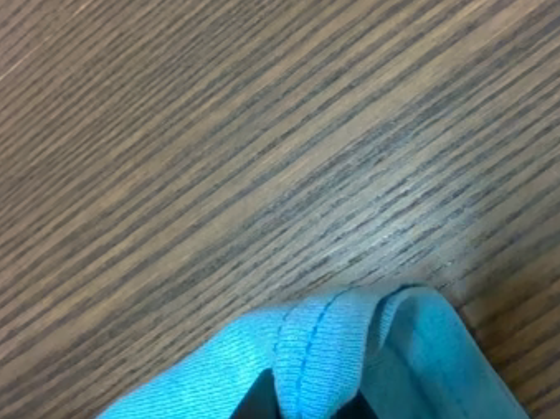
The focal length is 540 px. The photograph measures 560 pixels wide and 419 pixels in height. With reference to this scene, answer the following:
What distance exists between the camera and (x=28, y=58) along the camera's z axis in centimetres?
16.3

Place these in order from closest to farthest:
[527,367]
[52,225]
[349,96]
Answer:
[527,367]
[349,96]
[52,225]

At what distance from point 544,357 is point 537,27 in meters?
0.070

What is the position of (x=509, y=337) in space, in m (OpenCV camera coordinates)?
(0.047, 0.026, 0.107)

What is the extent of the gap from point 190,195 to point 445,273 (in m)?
0.065

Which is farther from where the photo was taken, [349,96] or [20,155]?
[20,155]

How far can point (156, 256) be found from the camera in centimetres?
13.7

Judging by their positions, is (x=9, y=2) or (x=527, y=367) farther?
(x=9, y=2)

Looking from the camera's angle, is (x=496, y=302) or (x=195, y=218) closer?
(x=496, y=302)

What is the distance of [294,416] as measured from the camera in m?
0.075

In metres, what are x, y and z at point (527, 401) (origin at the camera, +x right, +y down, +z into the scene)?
(0.049, 0.038, 0.104)

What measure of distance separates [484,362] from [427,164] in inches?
1.70

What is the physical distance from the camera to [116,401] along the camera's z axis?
0.440ft

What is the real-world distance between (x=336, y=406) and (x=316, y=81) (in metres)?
0.080

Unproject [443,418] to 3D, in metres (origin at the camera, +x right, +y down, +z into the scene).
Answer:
(0.033, 0.041, 0.105)

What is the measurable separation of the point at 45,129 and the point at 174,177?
4.6 cm

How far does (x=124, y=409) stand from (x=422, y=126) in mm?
96

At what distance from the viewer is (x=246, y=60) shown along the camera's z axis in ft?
0.451

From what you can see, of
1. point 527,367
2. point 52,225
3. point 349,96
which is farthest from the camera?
point 52,225

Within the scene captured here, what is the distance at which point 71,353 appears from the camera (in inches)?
5.55

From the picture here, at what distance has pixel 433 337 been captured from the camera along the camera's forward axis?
106 millimetres

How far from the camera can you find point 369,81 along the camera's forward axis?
12.6 centimetres

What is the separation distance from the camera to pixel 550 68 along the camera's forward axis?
0.368ft
